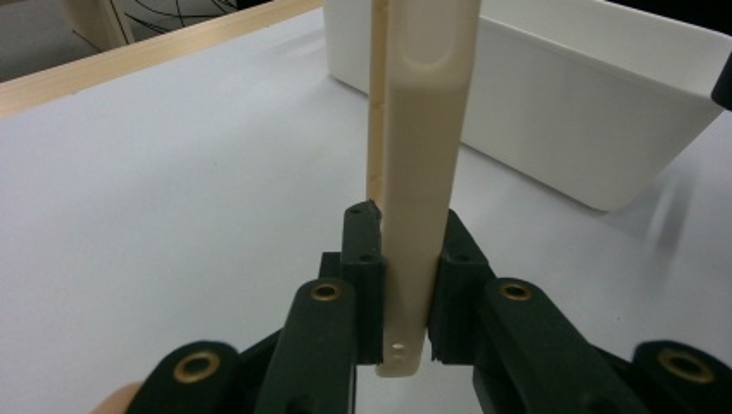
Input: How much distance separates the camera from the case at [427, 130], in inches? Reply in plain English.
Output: The distance from the camera to the case at [427, 130] is 2.4 inches.
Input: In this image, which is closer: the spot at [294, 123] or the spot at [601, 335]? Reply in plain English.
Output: Checking the spot at [294, 123] against the spot at [601, 335], the one with less depth is the spot at [601, 335].
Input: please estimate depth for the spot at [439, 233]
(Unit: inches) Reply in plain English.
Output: The camera sees the spot at [439, 233] at a depth of 3.0 inches.
